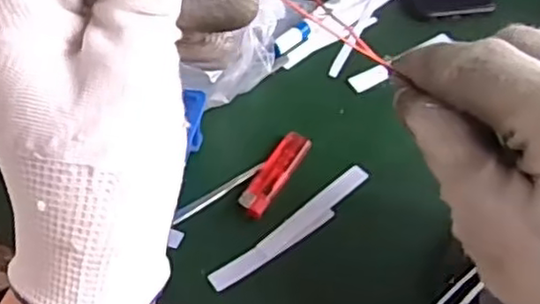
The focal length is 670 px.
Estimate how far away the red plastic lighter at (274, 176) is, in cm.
52.2
